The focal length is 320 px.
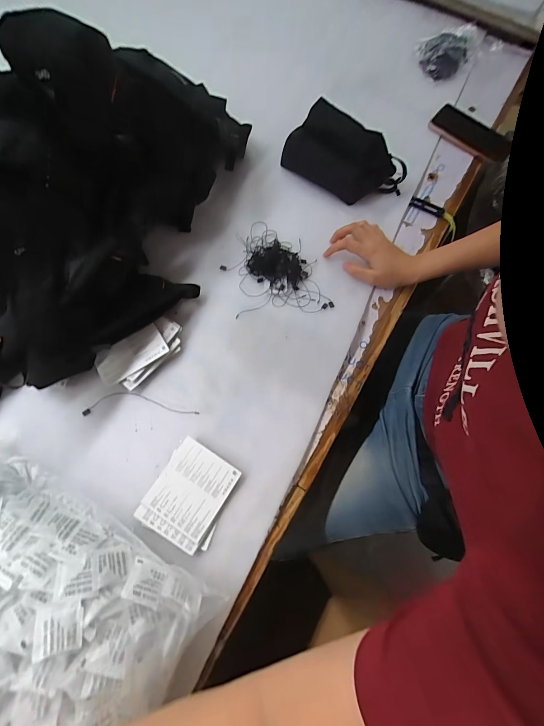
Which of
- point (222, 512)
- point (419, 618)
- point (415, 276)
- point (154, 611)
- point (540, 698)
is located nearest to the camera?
point (540, 698)

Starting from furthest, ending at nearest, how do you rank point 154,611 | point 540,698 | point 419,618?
point 154,611, point 419,618, point 540,698

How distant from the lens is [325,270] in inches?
21.41

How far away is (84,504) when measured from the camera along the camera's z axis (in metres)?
0.40

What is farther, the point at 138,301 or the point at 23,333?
the point at 138,301

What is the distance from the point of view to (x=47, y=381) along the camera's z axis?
42.6 centimetres

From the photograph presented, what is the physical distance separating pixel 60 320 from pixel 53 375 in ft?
0.28

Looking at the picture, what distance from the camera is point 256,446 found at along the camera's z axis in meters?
0.45

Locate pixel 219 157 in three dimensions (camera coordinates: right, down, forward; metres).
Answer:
(-0.087, -0.340, 0.533)

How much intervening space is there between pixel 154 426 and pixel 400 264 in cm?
44.9

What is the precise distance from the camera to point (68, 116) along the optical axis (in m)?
0.36

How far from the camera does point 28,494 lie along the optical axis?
0.38m

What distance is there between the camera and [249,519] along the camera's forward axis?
422 mm

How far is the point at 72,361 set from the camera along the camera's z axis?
0.42 metres

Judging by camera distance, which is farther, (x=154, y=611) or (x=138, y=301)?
(x=138, y=301)

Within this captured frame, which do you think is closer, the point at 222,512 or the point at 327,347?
the point at 222,512

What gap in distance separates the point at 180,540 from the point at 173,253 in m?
0.43

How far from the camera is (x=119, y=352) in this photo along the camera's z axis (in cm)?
46.7

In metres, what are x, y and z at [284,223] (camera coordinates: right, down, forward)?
(0.023, -0.249, 0.577)

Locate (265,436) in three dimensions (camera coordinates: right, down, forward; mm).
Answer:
(-9, 104, 457)

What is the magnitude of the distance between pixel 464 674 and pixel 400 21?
3.977 feet

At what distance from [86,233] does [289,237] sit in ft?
1.03

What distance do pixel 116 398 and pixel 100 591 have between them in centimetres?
23.2
